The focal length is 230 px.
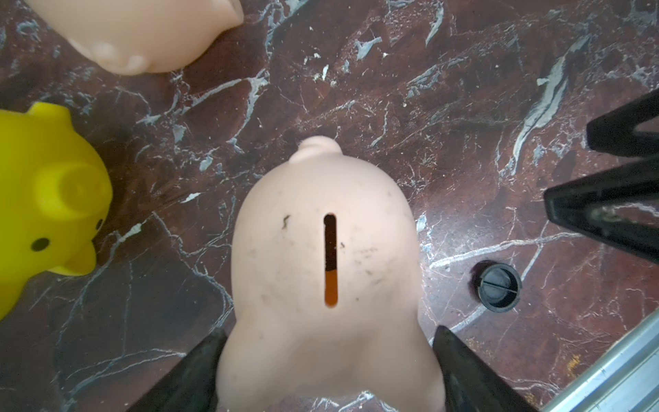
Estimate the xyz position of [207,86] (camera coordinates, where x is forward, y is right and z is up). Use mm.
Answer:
(187, -98, 90)

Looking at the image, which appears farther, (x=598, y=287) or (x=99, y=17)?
(x=598, y=287)

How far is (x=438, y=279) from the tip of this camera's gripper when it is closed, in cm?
12.8

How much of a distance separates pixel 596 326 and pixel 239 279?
0.922ft

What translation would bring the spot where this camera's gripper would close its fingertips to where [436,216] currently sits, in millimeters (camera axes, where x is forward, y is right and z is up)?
(93, 88, 42)

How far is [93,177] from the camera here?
0.14m

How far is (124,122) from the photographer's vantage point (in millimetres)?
185

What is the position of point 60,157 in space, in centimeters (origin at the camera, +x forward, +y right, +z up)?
(13.1, -15.2, 2.6)

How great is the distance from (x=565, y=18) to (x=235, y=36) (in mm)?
277

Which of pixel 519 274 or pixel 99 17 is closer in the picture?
pixel 99 17

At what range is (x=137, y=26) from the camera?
0.12 meters

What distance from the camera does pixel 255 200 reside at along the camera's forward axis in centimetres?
9.9

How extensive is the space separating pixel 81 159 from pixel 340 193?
0.17 metres

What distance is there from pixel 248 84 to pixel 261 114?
2.5cm

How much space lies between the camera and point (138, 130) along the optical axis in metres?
0.18

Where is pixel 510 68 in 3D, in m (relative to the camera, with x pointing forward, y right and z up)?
(0.192, 0.152, 0.107)

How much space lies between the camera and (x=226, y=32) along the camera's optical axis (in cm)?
18.8

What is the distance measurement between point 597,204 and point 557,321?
0.16 metres

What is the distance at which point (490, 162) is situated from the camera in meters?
0.19

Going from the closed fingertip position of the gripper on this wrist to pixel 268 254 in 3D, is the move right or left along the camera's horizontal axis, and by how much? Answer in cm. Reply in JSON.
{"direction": "left", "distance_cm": 2.3}

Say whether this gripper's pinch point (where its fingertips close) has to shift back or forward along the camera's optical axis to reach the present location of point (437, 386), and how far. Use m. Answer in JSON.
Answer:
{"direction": "back", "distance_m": 0.019}

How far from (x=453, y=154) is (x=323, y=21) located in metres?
0.15

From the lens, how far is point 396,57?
0.19 m

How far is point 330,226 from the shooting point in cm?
9.1

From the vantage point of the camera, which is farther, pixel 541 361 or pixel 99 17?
pixel 541 361
